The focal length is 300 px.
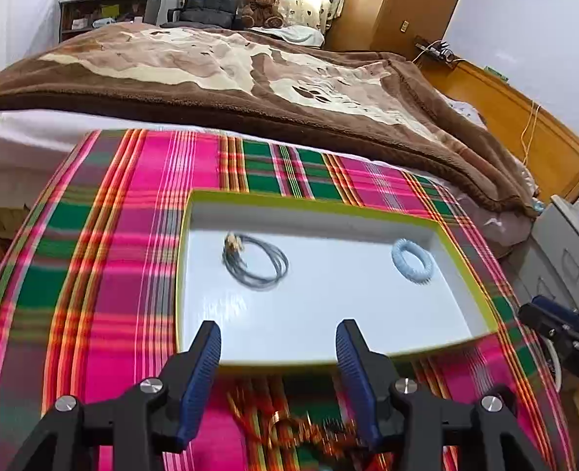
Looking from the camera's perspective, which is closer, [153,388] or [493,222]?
[153,388]

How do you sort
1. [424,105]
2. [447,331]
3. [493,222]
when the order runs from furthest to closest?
[424,105], [493,222], [447,331]

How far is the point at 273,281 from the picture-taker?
0.776ft

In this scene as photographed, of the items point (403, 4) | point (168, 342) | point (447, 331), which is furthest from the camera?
point (403, 4)

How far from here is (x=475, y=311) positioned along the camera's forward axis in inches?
10.22

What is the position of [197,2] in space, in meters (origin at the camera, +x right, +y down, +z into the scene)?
(-0.677, -1.814, 1.738)

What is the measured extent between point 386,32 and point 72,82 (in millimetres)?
1898

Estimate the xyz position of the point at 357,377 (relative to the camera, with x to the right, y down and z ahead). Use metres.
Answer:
(0.021, 0.043, 0.083)

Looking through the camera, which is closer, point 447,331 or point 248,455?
point 248,455

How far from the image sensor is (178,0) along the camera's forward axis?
1.756m

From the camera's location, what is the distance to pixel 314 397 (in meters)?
0.179

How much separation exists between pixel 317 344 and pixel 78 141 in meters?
0.456

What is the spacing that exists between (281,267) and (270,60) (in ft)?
3.596

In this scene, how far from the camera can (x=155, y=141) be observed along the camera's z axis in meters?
0.334

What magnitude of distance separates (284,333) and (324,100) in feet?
2.770

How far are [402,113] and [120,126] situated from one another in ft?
3.335

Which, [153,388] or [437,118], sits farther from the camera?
[437,118]

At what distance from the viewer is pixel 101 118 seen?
16.44 inches

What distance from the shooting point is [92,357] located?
0.489 ft

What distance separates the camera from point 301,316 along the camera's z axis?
0.725ft

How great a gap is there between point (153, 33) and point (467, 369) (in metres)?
1.670

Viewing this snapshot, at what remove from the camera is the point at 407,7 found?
1.485 meters

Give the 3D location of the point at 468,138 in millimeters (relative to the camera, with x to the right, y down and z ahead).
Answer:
(662, -363, 931)
